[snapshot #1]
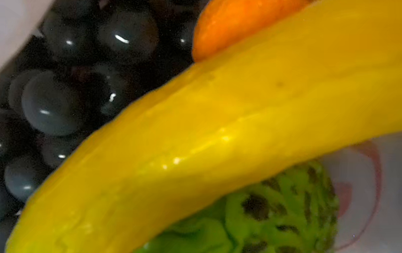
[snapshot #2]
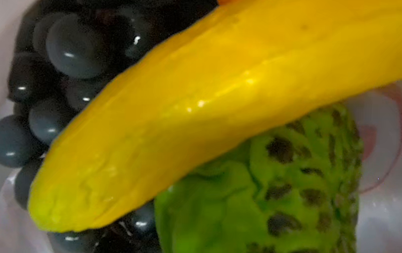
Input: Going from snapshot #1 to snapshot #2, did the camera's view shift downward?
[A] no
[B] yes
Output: B
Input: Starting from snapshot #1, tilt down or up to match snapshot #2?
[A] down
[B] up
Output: A
